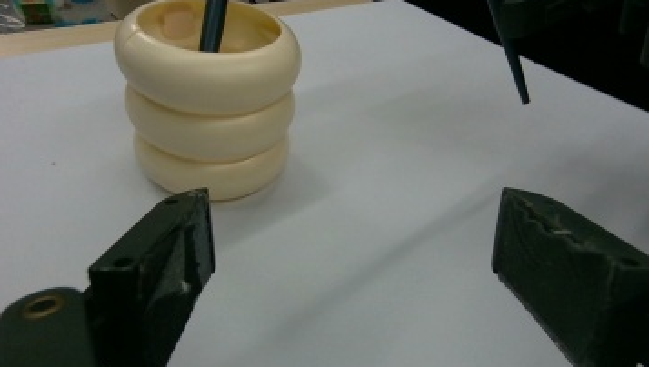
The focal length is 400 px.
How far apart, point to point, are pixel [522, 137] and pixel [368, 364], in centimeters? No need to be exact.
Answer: 29 cm
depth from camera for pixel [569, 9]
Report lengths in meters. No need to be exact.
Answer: 0.21 m
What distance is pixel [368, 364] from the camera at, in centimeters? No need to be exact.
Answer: 19 cm
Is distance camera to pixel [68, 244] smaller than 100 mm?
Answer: Nope
